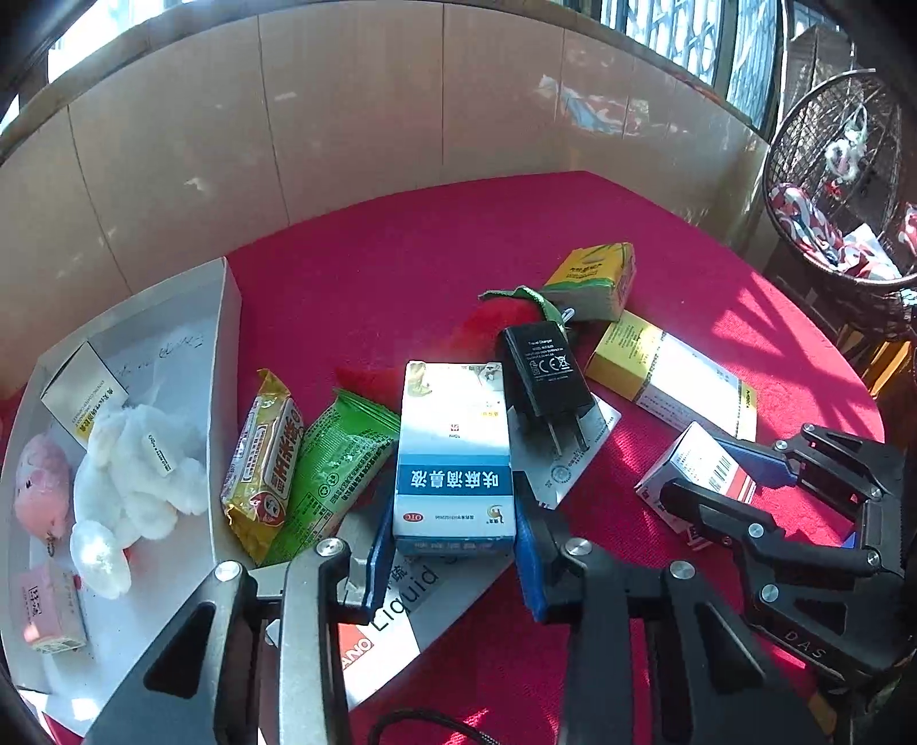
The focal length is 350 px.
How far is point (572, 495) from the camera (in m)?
0.159
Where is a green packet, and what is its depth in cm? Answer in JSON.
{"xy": [339, 459], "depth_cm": 15.2}
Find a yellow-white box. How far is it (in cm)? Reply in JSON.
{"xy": [671, 379], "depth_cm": 17.6}
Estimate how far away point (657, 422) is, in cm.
18.5
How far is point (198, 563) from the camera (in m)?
0.124
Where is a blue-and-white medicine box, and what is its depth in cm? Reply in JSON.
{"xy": [453, 459], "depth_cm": 10.9}
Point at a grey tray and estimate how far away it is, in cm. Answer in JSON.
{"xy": [227, 321], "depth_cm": 18.9}
